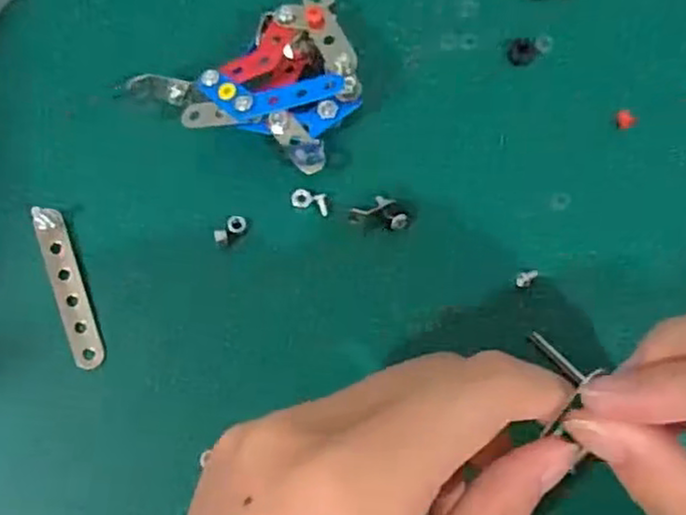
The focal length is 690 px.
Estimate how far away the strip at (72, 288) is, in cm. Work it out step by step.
Edge pixels: (44, 207), (94, 370)
Physical size: about 6.0 cm
Size in pixels = sqrt((94 - 44)^2 + (370 - 207)^2) = 170 px
Depth = focal length * physical size / size in pixels = 690 * 6.0 / 170 = 24.4 cm
